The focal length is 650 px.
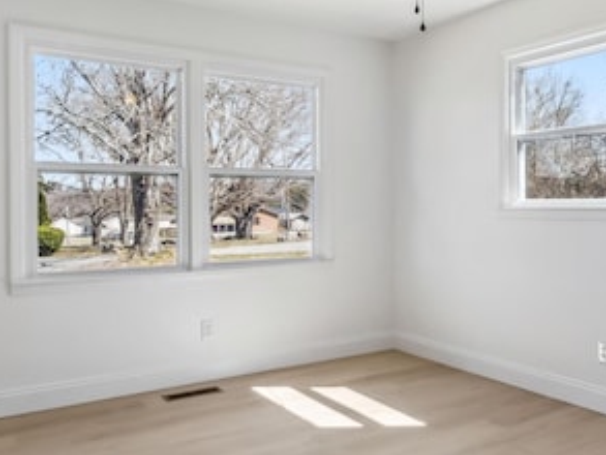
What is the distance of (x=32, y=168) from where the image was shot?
415 centimetres

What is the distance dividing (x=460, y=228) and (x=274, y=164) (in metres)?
1.46

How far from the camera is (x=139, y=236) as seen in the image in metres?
4.49

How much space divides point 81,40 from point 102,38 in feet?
0.39

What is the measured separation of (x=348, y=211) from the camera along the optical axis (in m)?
5.17

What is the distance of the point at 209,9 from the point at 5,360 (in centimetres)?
254

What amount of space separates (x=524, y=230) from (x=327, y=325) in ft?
5.80

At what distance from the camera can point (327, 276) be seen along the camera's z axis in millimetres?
5078

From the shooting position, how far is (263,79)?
15.9 ft

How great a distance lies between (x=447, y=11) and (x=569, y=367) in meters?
2.55

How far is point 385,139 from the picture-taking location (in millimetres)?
5303

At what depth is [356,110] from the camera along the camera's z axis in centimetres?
519

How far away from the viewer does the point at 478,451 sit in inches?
122

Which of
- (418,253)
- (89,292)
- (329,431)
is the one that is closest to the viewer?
(329,431)

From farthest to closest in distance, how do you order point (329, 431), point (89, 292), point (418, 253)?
point (418, 253) → point (89, 292) → point (329, 431)

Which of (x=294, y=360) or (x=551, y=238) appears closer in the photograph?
(x=551, y=238)

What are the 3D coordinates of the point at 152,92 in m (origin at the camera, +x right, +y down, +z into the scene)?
(-0.95, -0.89, 4.51)

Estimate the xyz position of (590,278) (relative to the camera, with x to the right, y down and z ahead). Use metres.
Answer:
(1.70, 0.30, 3.59)

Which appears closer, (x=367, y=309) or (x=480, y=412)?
(x=480, y=412)

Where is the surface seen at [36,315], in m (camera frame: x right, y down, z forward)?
(-1.52, 0.52, 4.15)

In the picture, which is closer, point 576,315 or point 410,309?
point 576,315

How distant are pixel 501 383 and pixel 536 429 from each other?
2.86 feet

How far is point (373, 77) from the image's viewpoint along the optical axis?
5255mm
